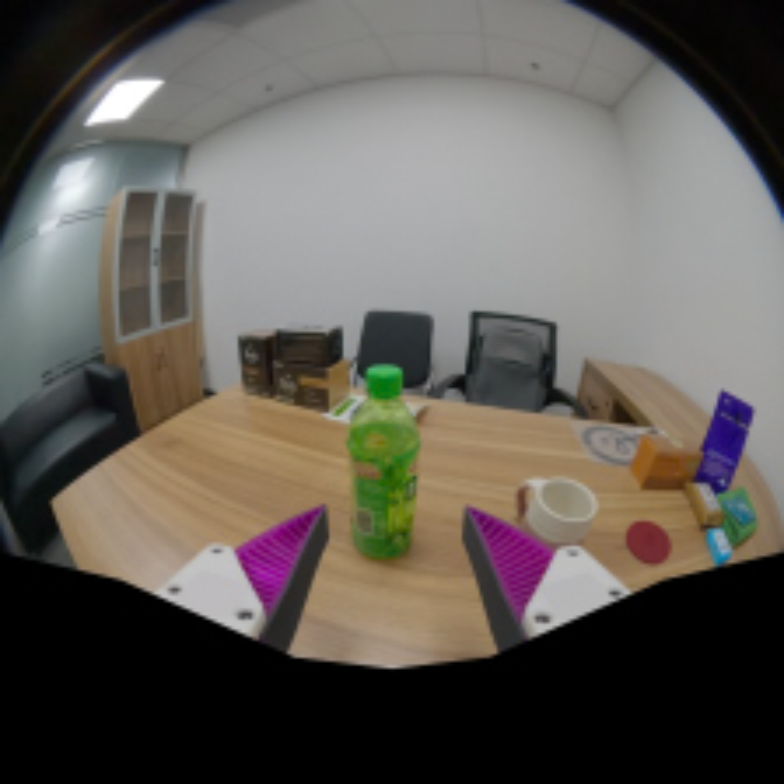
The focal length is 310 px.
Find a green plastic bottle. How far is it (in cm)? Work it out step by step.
Pixel: (383, 467)
Edges: (351, 462), (414, 462)
Size in the image = 414 - 351 = 63 px
Real size: about 5.6 cm
Depth = focal length * real size / size in the image = 310 * 5.6 / 63 = 27.6 cm
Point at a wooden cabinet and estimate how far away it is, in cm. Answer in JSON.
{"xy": [155, 306], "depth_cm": 190.1}
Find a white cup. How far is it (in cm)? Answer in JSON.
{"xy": [561, 505], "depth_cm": 31.3}
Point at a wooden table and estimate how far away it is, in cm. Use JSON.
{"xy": [211, 481], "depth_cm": 40.6}
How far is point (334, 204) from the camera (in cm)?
164.9
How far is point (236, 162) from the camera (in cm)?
172.2
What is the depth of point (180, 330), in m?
2.133
